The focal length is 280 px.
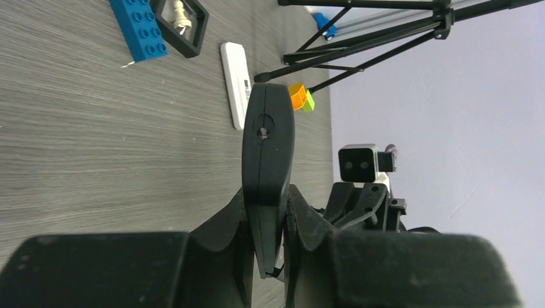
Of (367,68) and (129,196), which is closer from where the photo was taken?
(129,196)

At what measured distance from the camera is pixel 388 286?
0.101ft

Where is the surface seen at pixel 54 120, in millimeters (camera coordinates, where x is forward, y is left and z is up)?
(224, 179, 28)

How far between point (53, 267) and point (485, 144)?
2.877ft

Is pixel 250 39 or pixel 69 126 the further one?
pixel 250 39

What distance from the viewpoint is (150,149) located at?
302mm

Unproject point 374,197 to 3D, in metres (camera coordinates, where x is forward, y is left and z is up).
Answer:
(0.265, -0.097, -0.041)

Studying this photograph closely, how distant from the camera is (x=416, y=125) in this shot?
30.45 inches

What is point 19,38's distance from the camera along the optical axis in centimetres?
20.9

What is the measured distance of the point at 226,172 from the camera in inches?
16.25

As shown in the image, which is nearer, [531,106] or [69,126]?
[69,126]

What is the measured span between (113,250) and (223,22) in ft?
1.486

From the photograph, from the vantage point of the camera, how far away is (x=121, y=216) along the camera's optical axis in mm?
268

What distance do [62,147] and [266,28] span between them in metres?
0.430

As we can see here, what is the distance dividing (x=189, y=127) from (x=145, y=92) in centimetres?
7.1

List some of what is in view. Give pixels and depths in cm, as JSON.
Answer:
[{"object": "white remote", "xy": [236, 79], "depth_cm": 42.0}]

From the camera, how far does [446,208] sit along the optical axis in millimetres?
734

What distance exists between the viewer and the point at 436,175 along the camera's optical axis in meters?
0.747
